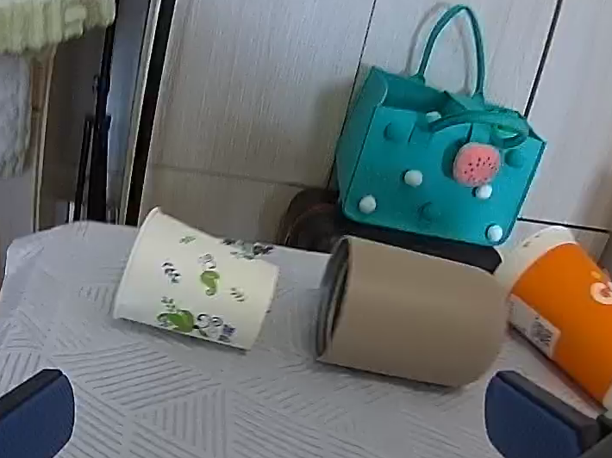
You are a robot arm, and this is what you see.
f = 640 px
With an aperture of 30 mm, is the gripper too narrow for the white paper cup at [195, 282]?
yes
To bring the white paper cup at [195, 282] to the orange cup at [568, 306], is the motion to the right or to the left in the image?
right
